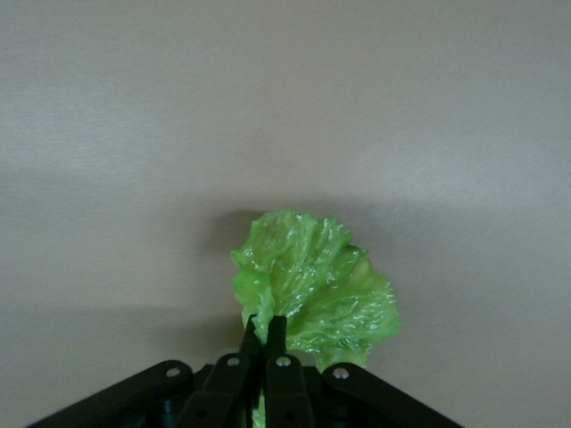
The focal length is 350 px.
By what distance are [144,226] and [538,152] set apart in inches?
8.92

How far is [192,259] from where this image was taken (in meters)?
0.173

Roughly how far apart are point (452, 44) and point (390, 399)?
18.4 centimetres

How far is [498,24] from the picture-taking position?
0.192m

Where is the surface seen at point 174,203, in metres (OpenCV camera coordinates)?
(-0.056, -0.007, 0.169)

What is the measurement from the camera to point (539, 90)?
0.659ft

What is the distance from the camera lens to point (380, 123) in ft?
0.606

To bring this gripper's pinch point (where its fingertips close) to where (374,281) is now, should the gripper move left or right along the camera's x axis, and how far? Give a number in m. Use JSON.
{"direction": "right", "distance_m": 0.053}

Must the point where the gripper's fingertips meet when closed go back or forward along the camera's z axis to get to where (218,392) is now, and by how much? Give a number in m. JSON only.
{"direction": "back", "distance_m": 0.069}

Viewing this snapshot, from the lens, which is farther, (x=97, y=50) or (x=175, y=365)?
(x=97, y=50)

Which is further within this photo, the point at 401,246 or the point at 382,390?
the point at 401,246

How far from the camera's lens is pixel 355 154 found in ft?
0.602

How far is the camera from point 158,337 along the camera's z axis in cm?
17.3

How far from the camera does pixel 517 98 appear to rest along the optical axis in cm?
19.9

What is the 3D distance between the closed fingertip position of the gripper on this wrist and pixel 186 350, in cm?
4.4

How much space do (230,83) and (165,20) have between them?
40 mm

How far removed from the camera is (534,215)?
208mm

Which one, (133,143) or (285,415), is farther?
(133,143)

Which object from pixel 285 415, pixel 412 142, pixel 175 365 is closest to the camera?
pixel 285 415

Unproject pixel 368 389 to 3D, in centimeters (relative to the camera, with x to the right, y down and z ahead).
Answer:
(2.4, 5.1, 10.2)

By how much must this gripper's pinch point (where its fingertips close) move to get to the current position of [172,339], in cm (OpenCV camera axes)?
(-4.8, -0.1, 1.0)

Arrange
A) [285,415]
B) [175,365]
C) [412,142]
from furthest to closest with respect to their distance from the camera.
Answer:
[412,142] > [175,365] > [285,415]

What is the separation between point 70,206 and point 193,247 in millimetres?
59

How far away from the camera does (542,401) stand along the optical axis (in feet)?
0.725

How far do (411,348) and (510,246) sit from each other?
3.37 inches

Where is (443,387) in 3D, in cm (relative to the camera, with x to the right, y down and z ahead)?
(9.4, 10.2, 20.6)

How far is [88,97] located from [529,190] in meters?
0.244
